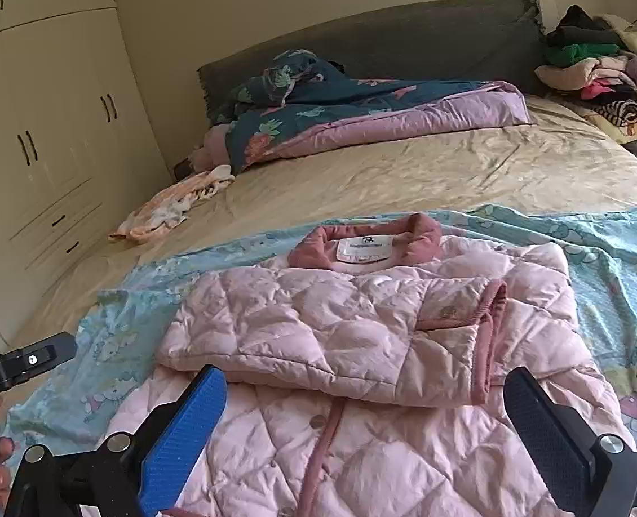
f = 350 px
### How far from the camera would you say the spot at column 362, row 128 is, in millimetres?
1196 millimetres.

### How far from the camera would you say the spot at column 350, row 106 is, in millimetres?
1279 millimetres.

### How far from the camera would you say the spot at column 493, row 319 is, in millimetres?
297 millimetres.

### How far from the camera would you say the spot at column 450, row 128 is, in millimetres?
1090 millimetres.

### How far from the camera would you say the spot at column 465, row 88 is, in millimetres?
1122 millimetres.

